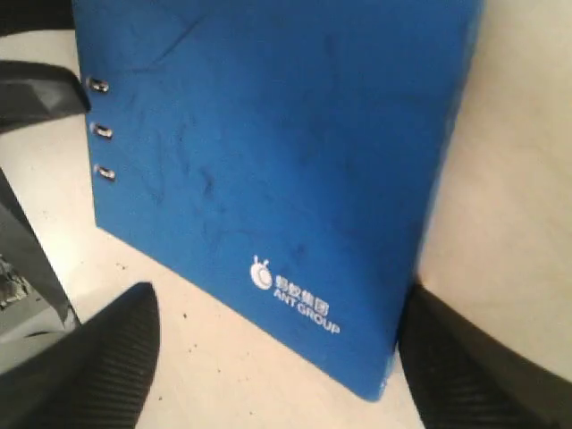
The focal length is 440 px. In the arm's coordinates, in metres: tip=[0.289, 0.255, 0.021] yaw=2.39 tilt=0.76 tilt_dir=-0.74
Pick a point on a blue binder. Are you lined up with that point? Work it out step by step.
Blue binder: pixel (268, 135)
Spot straight below the gripper: (313, 293)
Gap right in the picture ≈ -0.015 m
Gap up in the picture ≈ 0.045 m
Picture right, in the arm's axes = (cos(yaw), sin(yaw)) = (cos(2.39), sin(2.39)) = (-0.731, 0.683)
Picture up, in the arm's axes = (-sin(yaw), cos(yaw)) = (-0.683, -0.731)
Move = gap right × picture right + gap up × picture up = -0.015 × (-0.731, 0.683) + 0.045 × (-0.683, -0.731) = (-0.020, -0.043) m
Goal = tip + move = (0.289, 0.255) + (-0.020, -0.043) = (0.269, 0.212) m
Length of the move = √((-0.020)² + (-0.043)²) = 0.047 m
Lined up (within 0.02 m)? 0.047 ≥ 0.02, so no
